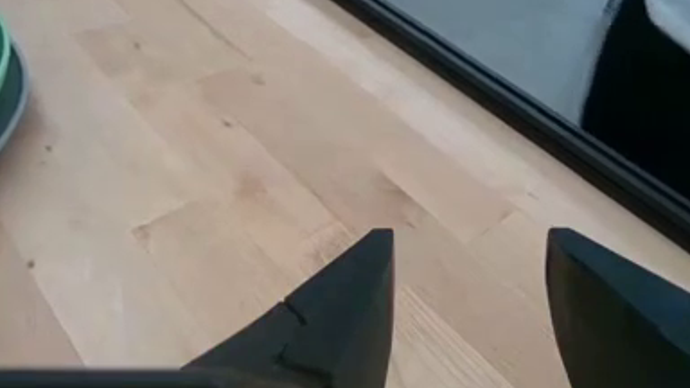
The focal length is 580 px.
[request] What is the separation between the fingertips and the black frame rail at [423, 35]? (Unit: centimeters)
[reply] 38
